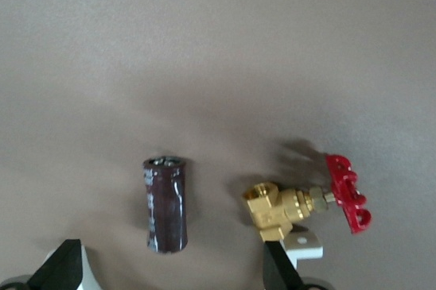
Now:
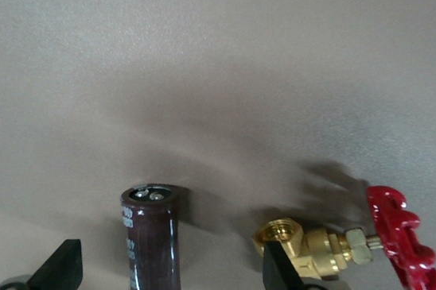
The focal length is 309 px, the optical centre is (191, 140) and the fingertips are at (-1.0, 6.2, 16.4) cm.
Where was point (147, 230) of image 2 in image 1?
[163, 187]
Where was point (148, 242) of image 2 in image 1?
[163, 196]
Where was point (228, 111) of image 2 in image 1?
[223, 101]
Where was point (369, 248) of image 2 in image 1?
[326, 201]
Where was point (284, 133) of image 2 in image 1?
[265, 117]
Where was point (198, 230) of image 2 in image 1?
[200, 192]
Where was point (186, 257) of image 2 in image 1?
[191, 212]
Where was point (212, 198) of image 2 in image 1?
[210, 167]
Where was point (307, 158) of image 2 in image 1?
[282, 136]
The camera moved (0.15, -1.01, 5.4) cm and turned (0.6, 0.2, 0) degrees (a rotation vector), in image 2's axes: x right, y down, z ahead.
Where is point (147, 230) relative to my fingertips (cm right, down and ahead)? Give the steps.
In image 1: (163, 187)
Lens distortion: small
Without the rotation = (163, 187) rotated by (-0.6, -0.2, 0) degrees = (162, 190)
Parallax in y = 190 − 230 = -40 px
Pixels from centre = 190 − 140 = 50 px
Depth = (focal length × move down − pixels from centre × move ahead) / parallax = (309 × (-1.01) − 50 × 5.4) / (-40) = (-312.09 − 270) / (-40) = -582.09 / (-40) = 14.6 cm
Right of the camera = (x − centre x) × depth / focal length = (147 − 191) × 14.6 / 309 = -2.1 cm
Down from the camera = (y − centre y) × depth / focal length = (230 − 140) × 14.6 / 309 = 4.3 cm
Offset = (right, down, depth) − fingertips = (-2.1, 4.3, 14.6) − (-1.0, 6.2, 16.4) = (-1.1, -1.9, -1.8) cm
Between the fingers? no
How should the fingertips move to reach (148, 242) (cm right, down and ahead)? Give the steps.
In image 1: (163, 196)
Lens distortion: small
Without the rotation = (163, 196) rotated by (-0.6, -0.2, 0) degrees = (162, 199)
Parallax in y = 199 − 242 = -43 px
Pixels from centre = 199 − 140 = 59 px
Depth = (focal length × move down − pixels from centre × move ahead) / parallax = (309 × (-1.01) − 59 × 5.4) / (-43) = (-312.09 − 318.6) / (-43) = -630.69 / (-43) = 14.7 cm
Right of the camera = (x − centre x) × depth / focal length = (148 − 191) × 14.7 / 309 = -2.0 cm
Down from the camera = (y − centre y) × depth / focal length = (242 − 140) × 14.7 / 309 = 4.9 cm
Offset = (right, down, depth) − fingertips = (-2.0, 4.9, 14.7) − (-1.0, 6.2, 16.4) = (-1.0, -1.3, -1.7) cm
Between the fingers? maybe
